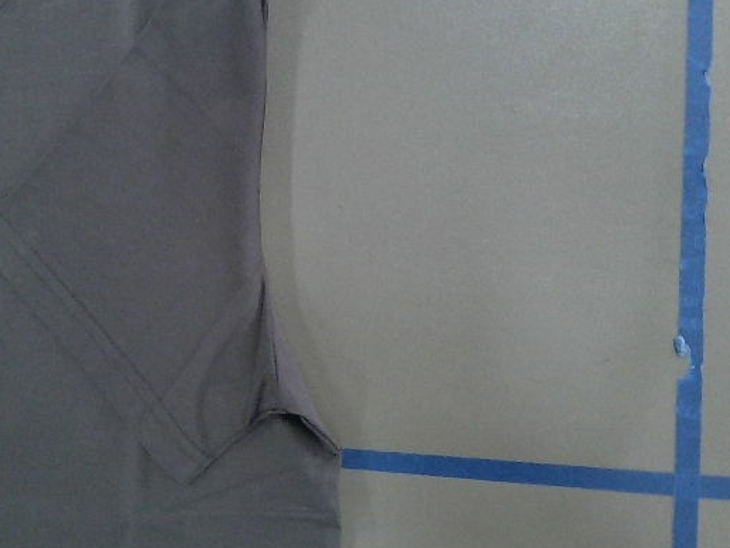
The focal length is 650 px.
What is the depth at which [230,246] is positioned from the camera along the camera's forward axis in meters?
0.317

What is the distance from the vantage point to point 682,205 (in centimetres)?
28.5

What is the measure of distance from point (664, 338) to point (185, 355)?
220mm

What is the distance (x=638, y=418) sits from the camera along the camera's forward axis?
0.950ft

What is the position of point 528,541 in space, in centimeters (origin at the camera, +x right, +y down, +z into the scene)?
(7.3, 12.0, 29.8)

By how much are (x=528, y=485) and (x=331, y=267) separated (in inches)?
5.23

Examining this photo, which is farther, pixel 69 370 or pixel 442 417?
pixel 69 370

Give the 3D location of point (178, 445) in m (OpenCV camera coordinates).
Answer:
(-0.092, 0.085, 0.321)

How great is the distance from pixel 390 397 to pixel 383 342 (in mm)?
26

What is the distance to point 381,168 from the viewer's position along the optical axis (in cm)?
30.6

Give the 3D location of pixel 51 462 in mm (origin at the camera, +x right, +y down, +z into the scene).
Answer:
(-163, 98, 334)

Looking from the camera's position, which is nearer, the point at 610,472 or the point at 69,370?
the point at 610,472

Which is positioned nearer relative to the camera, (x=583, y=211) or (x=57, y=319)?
(x=583, y=211)

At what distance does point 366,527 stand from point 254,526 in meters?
0.055

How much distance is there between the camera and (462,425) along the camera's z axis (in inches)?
11.89

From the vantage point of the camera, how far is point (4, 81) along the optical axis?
337 millimetres

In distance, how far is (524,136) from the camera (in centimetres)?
29.5

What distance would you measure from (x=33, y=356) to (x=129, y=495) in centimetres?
8.8

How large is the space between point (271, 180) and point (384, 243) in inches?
2.50

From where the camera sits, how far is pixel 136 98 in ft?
1.066

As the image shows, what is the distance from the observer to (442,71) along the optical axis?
0.300 meters
